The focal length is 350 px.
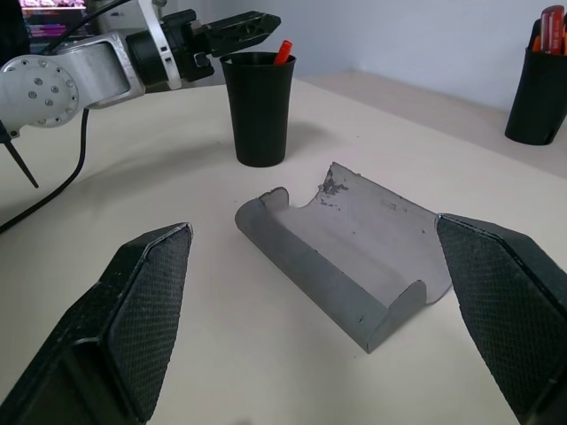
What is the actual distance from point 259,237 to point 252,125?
155 mm

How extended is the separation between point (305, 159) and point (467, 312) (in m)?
0.341

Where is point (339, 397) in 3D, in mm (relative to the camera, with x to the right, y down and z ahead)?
(30, 91, 170)

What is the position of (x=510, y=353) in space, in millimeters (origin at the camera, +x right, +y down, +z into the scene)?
(46, 28, 69)

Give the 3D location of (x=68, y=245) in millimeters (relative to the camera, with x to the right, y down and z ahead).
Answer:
(-167, 27, 276)

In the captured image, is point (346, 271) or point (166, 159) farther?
point (166, 159)

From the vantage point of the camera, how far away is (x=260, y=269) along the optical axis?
0.824 ft

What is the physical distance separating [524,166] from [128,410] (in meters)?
0.463

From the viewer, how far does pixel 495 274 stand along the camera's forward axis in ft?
0.240

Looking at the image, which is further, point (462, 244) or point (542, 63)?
point (542, 63)

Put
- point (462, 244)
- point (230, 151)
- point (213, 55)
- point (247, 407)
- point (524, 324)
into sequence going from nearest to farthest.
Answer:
point (524, 324)
point (462, 244)
point (247, 407)
point (213, 55)
point (230, 151)

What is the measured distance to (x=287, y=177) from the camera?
376 mm

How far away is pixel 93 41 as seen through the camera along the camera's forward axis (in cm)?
29.8

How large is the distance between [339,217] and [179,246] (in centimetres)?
22.6

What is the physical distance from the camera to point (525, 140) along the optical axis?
18.43 inches

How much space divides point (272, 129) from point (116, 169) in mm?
181

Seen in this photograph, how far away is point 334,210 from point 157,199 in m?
0.168

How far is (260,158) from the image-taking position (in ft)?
1.301

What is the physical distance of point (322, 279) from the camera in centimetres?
22.4

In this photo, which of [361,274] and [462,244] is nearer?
[462,244]

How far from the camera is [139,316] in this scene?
6.6cm

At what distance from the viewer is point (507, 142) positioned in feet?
1.510

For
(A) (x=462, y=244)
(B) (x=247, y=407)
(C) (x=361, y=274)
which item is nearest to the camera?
(A) (x=462, y=244)
